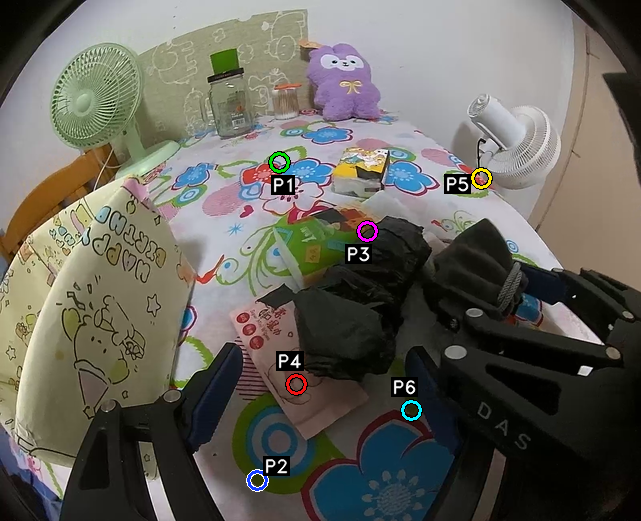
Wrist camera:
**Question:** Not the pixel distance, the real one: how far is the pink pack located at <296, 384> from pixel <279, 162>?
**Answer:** 27.8 centimetres

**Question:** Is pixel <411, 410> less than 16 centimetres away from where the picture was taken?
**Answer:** Yes

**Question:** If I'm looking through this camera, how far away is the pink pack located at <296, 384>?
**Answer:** 11.8 centimetres

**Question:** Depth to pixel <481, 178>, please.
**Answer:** 26.0 centimetres

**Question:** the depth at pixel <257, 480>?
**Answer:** 9.2 centimetres

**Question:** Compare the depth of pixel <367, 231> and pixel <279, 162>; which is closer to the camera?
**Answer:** Pixel <367, 231>

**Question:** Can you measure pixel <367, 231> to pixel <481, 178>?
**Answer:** 24.5 centimetres

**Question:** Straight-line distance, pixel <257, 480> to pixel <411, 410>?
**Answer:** 8.9 centimetres

